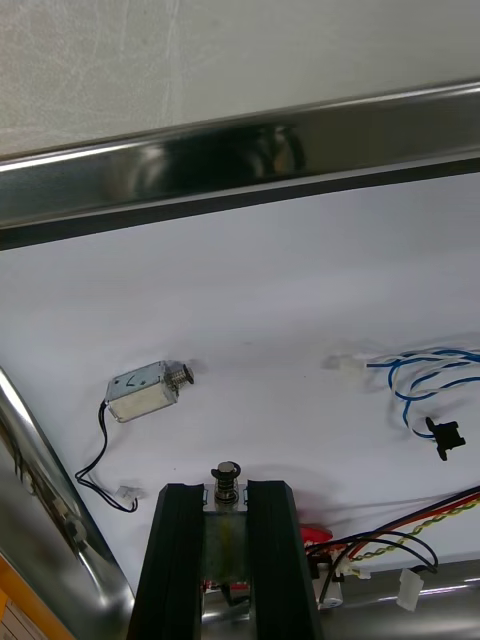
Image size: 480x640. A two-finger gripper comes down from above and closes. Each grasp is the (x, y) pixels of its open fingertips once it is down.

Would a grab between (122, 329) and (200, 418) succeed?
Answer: Yes

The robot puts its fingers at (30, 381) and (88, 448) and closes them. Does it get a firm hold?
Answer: No

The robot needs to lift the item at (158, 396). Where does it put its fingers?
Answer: [[122, 346], [176, 417]]

